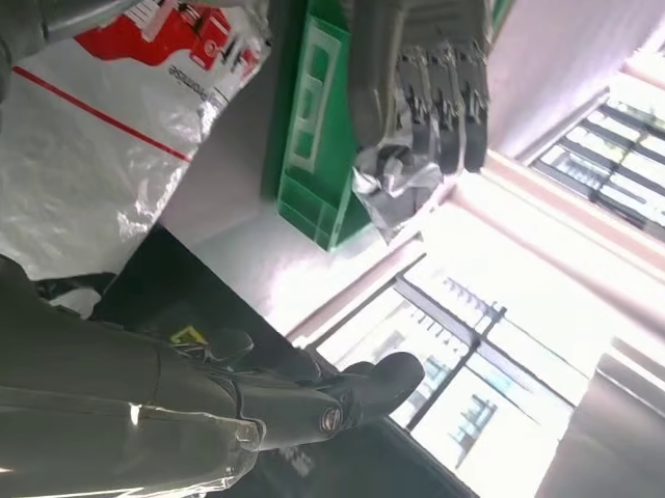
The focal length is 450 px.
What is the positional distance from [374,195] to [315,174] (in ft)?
0.35

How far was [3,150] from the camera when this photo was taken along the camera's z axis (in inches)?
7.99

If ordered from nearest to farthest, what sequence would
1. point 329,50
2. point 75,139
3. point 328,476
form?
point 75,139 → point 328,476 → point 329,50

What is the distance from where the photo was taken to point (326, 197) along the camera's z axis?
0.60 meters

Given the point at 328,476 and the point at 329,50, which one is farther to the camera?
the point at 329,50

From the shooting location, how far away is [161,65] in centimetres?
24.9

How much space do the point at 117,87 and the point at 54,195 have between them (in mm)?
68

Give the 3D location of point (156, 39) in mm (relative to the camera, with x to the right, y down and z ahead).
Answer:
(-97, -116, 240)

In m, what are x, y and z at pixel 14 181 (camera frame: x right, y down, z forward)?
(-0.160, -0.034, 0.212)

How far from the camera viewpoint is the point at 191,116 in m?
0.28

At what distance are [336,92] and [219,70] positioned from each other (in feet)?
0.87

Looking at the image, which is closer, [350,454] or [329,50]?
[350,454]

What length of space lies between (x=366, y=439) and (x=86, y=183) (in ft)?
0.86

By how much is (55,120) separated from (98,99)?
0.082ft

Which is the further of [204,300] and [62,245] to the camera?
[204,300]

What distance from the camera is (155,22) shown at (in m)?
0.24

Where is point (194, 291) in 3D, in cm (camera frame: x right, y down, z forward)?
(-12.9, 3.9, 40.8)

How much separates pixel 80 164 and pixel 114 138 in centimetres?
2.4

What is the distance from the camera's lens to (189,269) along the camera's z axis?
42.3 centimetres

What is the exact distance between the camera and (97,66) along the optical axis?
22.2cm

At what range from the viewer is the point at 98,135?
0.24 m

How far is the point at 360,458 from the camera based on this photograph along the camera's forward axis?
32.7cm

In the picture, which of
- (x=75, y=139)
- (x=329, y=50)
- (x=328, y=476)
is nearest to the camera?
(x=75, y=139)
